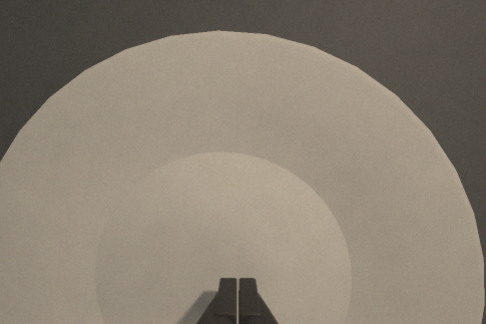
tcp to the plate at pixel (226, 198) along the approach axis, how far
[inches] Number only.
0.6
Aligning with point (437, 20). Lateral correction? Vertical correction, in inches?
right 3.9, up 5.3
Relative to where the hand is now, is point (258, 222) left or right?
right
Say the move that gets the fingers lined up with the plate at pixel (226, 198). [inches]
left 0.2, up 1.8
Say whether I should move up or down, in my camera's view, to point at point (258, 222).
up
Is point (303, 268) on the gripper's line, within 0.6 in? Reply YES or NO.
NO
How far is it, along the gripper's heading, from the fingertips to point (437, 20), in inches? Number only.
0.7
